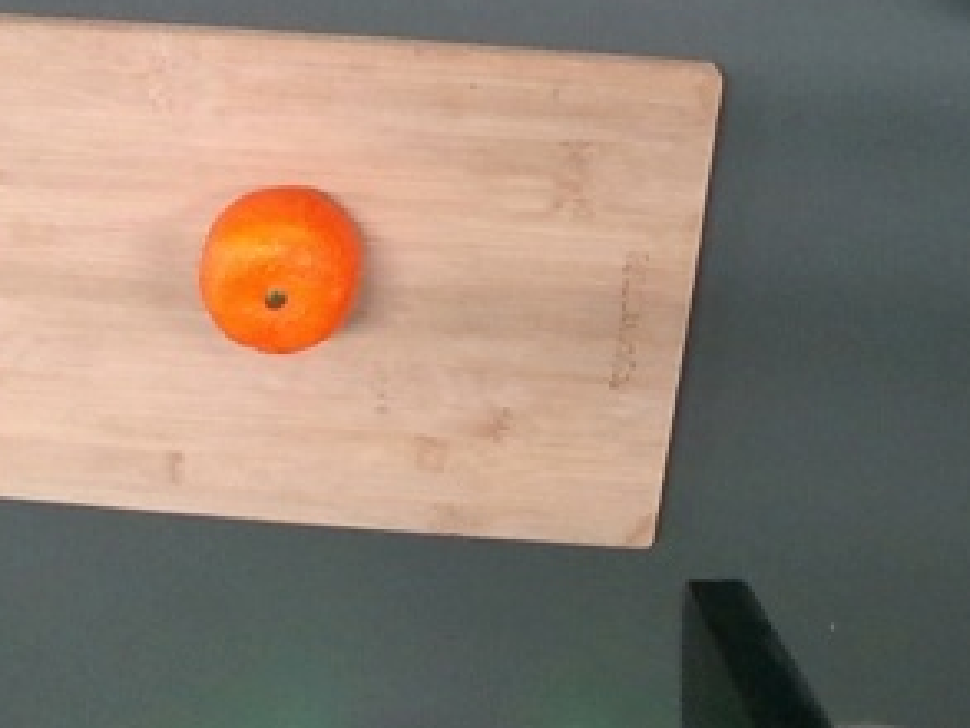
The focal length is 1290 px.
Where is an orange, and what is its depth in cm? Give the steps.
Pixel: (286, 243)
Edges: (281, 186), (281, 352)
Span in the image = 352 - 186 = 166 px
True span ≈ 7.0 cm
Depth = focal length · true span / span in the image = 1290 · 7.0 / 166 = 54.4 cm
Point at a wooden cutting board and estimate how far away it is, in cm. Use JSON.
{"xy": [491, 398], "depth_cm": 59.5}
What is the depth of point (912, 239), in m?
0.569
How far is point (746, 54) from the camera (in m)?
0.546
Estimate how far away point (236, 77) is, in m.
0.550
